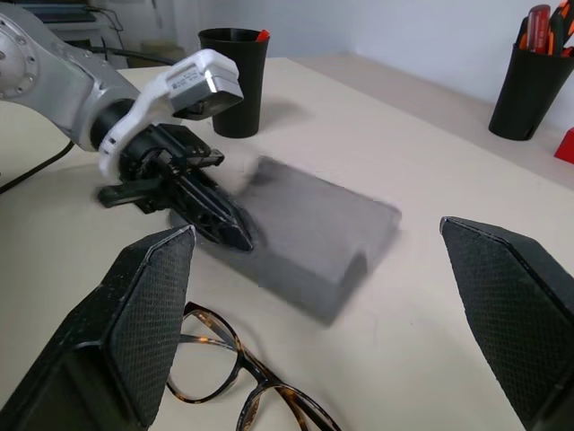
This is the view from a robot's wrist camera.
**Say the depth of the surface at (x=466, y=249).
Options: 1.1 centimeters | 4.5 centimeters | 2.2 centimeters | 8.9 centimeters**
8.9 centimeters

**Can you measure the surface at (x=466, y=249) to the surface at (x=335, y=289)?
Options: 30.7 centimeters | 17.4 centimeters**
17.4 centimeters

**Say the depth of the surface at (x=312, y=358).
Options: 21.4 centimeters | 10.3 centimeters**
21.4 centimeters

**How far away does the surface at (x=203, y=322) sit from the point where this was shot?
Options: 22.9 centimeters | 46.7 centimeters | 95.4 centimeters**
22.9 centimeters

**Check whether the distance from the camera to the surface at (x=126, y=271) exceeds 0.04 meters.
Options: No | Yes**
Yes

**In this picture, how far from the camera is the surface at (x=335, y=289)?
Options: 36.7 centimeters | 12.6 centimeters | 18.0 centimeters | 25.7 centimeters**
25.7 centimeters

